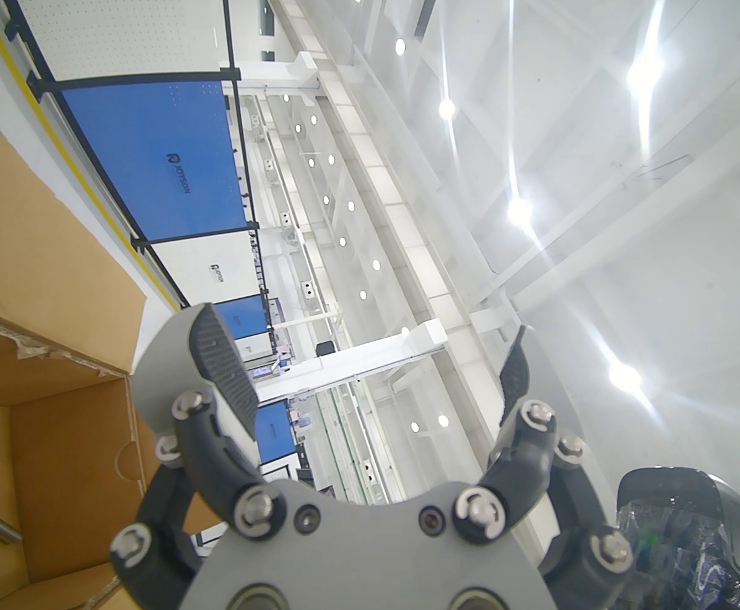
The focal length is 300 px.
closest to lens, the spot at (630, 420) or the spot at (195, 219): the spot at (195, 219)
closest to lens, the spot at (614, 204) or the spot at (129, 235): the spot at (129, 235)
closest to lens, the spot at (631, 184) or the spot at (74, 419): the spot at (74, 419)
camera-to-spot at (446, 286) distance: 5.69 meters
